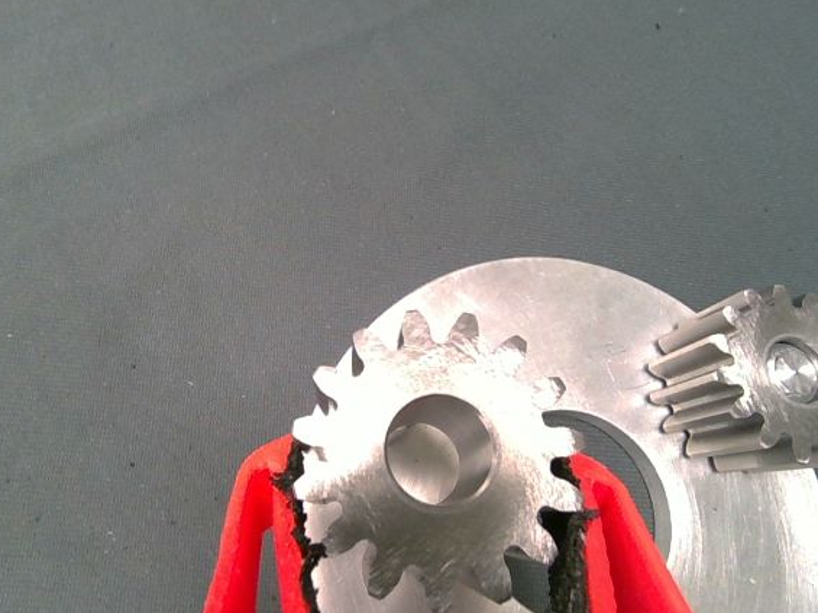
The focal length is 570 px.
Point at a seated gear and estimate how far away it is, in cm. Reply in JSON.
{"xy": [756, 383], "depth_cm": 12.0}
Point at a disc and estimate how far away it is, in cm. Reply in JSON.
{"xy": [589, 334], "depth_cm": 14.8}
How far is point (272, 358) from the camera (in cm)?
14.4
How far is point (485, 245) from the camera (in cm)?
16.2
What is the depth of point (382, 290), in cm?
15.4
